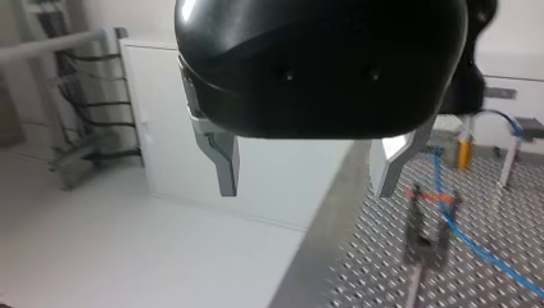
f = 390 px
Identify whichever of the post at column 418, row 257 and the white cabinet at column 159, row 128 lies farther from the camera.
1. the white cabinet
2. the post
1. the white cabinet
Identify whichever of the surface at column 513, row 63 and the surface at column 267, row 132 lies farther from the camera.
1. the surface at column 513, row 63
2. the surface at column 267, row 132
1. the surface at column 513, row 63
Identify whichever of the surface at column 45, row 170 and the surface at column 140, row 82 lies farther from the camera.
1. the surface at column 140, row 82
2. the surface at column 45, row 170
2. the surface at column 45, row 170
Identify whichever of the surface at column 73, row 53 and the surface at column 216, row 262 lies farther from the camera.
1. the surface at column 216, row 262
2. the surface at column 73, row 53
2. the surface at column 73, row 53
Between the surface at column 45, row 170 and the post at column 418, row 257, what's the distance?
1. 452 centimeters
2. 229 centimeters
2. 229 centimeters
